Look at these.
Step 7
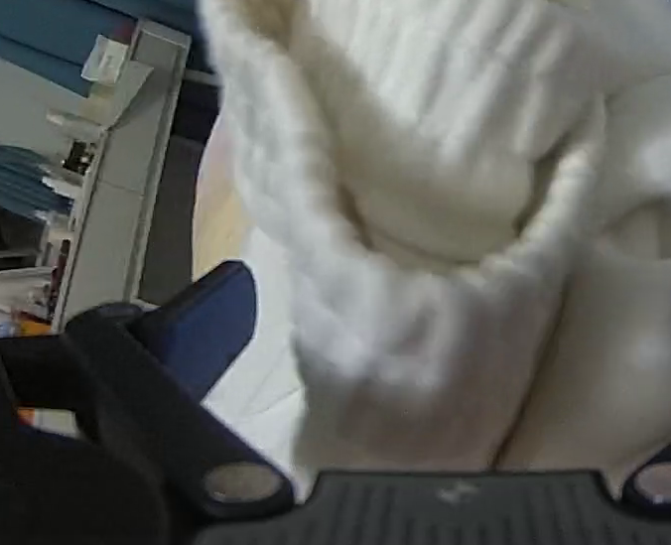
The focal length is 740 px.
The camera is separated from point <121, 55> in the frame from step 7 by 2.2 m.
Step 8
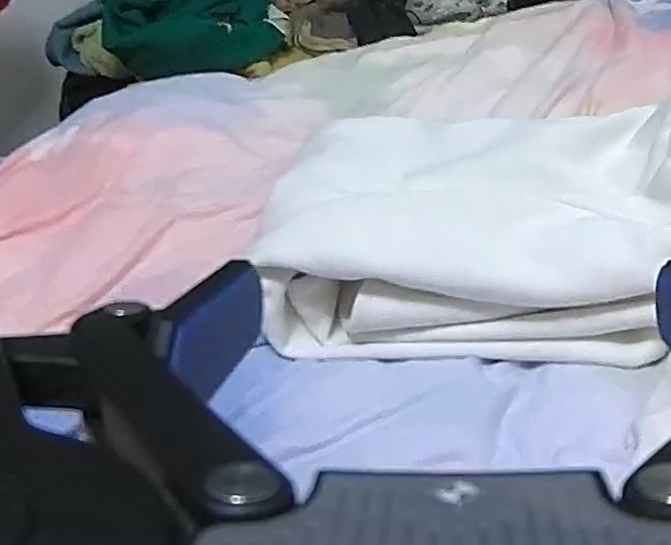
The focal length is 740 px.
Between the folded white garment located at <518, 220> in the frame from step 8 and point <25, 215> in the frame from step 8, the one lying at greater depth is point <25, 215> in the frame from step 8.
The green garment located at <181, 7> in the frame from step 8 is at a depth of 1.5 m.
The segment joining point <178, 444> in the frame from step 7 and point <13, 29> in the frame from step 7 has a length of 2.6 m.
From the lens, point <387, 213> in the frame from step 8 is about 0.4 m away.
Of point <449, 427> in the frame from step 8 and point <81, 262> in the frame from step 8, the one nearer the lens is point <449, 427> in the frame from step 8.
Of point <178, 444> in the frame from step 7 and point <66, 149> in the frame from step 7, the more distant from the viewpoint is point <66, 149> in the frame from step 7.
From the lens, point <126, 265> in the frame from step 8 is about 0.5 m away.
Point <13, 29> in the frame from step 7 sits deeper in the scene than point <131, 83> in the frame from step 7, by 0.3 m.
